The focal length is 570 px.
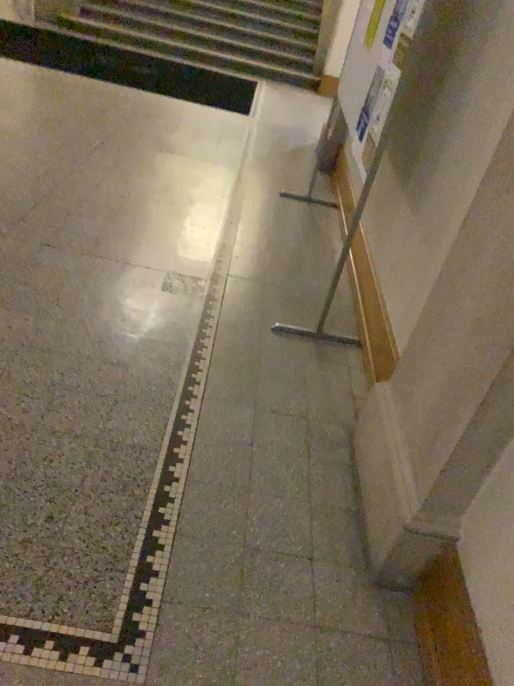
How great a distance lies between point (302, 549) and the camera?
1.63m

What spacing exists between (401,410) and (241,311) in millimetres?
1093

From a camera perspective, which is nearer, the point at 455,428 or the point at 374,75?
the point at 455,428

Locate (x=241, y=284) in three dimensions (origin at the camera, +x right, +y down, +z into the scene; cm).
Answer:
(-8, -26, 285)

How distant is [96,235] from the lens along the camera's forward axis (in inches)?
116

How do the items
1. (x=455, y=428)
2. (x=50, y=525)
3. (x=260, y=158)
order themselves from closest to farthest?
(x=455, y=428) → (x=50, y=525) → (x=260, y=158)

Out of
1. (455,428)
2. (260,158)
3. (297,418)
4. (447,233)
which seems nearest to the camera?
(455,428)

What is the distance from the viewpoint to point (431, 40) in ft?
8.59

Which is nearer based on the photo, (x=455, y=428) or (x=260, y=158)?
(x=455, y=428)

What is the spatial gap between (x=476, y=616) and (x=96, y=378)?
1.41m

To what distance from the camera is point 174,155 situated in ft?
13.9

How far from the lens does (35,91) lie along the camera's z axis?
4957 mm

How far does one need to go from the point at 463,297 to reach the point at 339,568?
83 centimetres

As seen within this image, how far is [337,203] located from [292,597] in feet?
9.89

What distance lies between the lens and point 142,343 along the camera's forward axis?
2.27 meters

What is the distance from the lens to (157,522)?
160cm

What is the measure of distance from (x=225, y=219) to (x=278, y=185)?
931 mm

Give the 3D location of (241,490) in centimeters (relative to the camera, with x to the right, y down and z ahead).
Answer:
(-5, 48, 176)

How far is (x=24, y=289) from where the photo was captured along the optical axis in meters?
2.41

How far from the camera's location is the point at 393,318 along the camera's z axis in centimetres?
244

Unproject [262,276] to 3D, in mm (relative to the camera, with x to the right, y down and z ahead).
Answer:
(33, -313, 2971)

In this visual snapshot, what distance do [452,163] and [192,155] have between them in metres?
2.66

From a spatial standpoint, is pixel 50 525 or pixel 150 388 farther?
pixel 150 388
